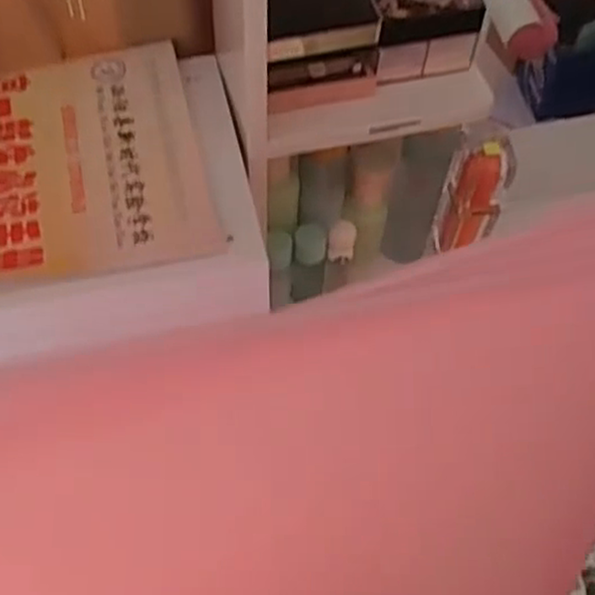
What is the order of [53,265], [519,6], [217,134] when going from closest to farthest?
[53,265] → [217,134] → [519,6]

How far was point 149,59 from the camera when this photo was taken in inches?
19.28

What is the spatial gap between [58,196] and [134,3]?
15.0cm

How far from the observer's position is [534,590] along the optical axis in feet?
1.14

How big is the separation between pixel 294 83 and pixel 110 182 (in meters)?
0.13

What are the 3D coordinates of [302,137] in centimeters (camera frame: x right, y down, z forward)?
(0.0, -9.7, 45.2)

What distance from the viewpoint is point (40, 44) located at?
1.567ft

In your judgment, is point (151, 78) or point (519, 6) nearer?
point (151, 78)

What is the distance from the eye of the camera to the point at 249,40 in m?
0.39

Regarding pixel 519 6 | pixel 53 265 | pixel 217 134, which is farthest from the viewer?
pixel 519 6

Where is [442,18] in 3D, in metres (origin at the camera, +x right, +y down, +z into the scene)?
(0.084, -0.164, 0.458)

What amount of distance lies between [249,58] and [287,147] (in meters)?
0.07

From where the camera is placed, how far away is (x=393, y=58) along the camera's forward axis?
0.47 m

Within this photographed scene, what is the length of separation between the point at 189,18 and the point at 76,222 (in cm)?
18.0

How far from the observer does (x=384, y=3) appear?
459 mm

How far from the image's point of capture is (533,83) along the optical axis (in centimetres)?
96.1

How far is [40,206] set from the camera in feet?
1.35

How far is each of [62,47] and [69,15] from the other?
0.02 meters

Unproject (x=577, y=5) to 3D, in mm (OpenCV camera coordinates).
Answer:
(304, -313, 859)

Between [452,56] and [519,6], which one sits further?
[519,6]

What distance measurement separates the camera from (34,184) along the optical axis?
0.42 m
